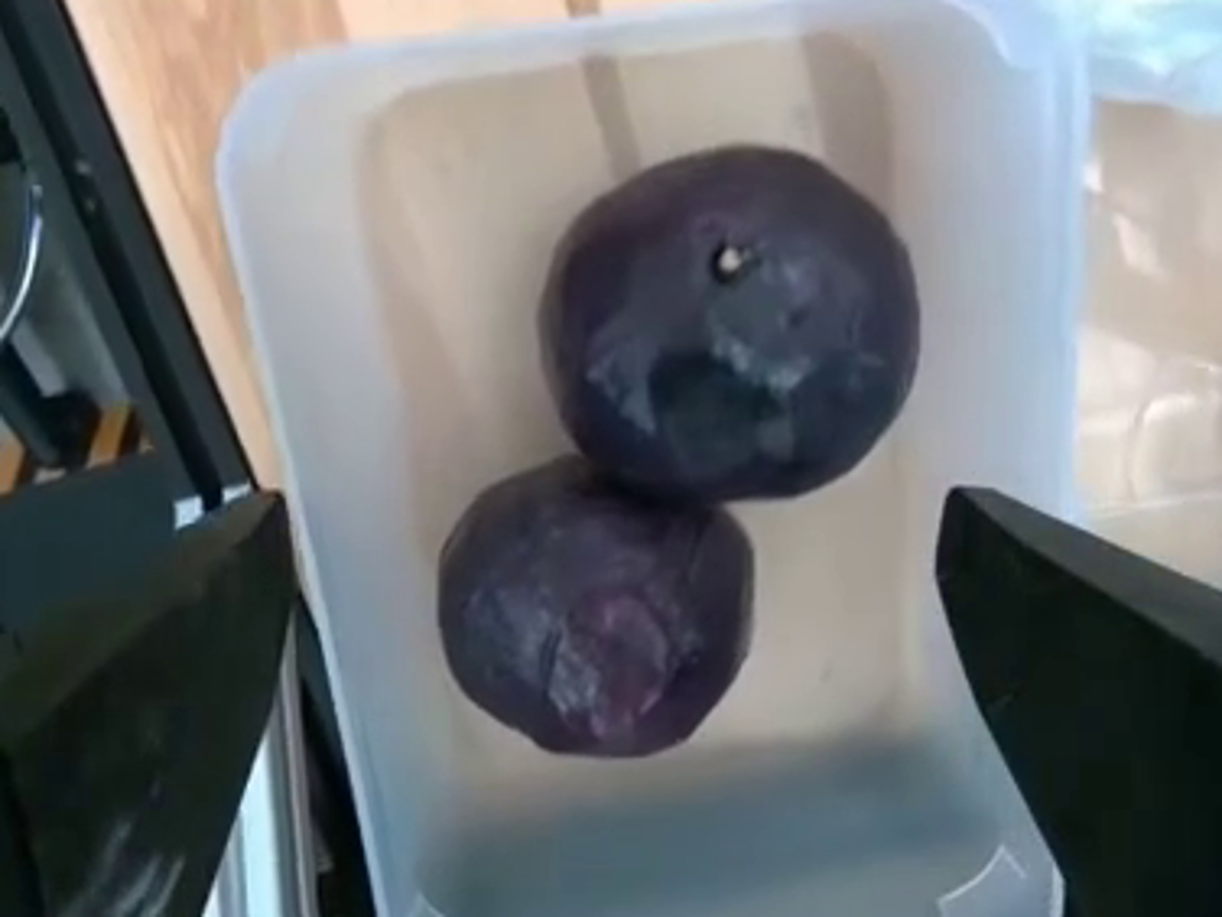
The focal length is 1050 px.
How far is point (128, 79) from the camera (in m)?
0.22
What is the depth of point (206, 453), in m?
0.25
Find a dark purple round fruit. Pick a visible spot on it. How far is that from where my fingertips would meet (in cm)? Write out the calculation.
Where the fingertips would meet: at (618, 541), depth ≈ 10.9 cm
Dark purple round fruit: at (596, 577), depth ≈ 18.9 cm
Forward = object depth - fingertip depth = 18.9 - 10.9 = 8.0 cm
Right of the fingertips ≈ 0.4 cm
Down from the fingertips ≈ 2.0 cm
Straight-line distance = sqrt(forward^2 + right^2 + down^2) = sqrt(8.0^2 + 0.4^2 + 2.0^2) = 8.3 cm
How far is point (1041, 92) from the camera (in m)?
0.16
